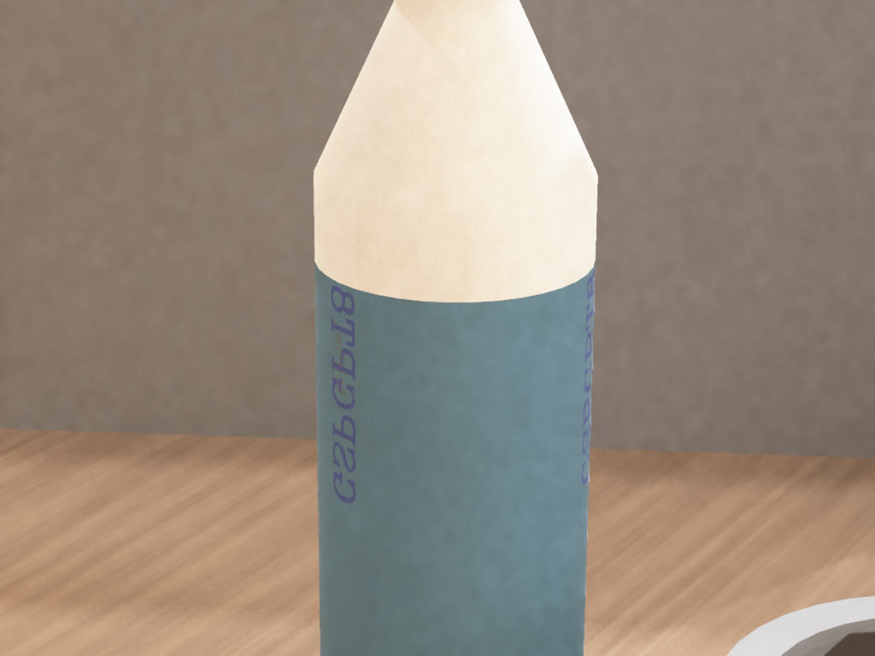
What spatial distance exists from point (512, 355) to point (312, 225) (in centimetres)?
20.2

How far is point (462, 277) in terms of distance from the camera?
45.8 centimetres

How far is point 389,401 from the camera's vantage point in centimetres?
47.0

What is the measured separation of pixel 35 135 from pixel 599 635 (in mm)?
226

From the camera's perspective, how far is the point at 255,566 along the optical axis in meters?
0.60

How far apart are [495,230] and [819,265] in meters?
0.22

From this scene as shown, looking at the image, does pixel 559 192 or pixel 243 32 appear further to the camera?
pixel 243 32

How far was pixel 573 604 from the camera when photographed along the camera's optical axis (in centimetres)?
50.1

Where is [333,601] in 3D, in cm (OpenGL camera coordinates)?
(-2.3, -6.1, -50.0)

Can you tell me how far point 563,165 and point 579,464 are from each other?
6.9 cm

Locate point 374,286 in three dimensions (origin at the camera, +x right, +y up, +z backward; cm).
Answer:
(-1.3, 0.9, -46.3)

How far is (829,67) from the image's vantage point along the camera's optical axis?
63.1cm

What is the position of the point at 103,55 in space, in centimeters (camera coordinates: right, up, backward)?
(-9.6, 7.8, -64.5)

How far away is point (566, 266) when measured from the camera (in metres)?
0.47

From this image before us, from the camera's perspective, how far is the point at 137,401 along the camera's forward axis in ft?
2.23

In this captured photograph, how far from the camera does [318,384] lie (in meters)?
0.49

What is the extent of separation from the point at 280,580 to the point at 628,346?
136mm

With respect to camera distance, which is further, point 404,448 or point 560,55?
point 560,55

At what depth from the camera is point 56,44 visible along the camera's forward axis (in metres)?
0.65

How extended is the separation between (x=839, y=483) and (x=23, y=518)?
23.4 cm
